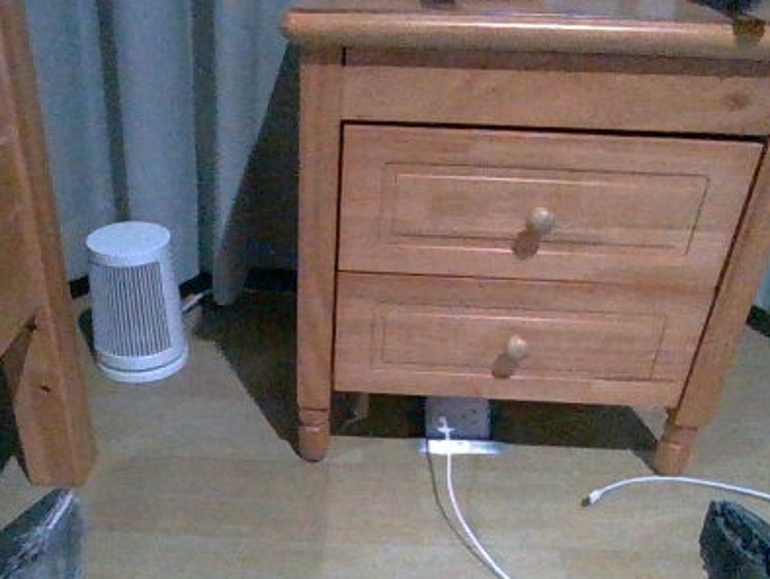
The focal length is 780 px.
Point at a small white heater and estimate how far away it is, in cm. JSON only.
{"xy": [133, 298], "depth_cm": 101.9}
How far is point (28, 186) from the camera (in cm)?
69.9
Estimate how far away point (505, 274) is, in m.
0.775
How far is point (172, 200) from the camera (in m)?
1.113
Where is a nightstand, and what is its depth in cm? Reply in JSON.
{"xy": [540, 212], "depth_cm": 73.8}
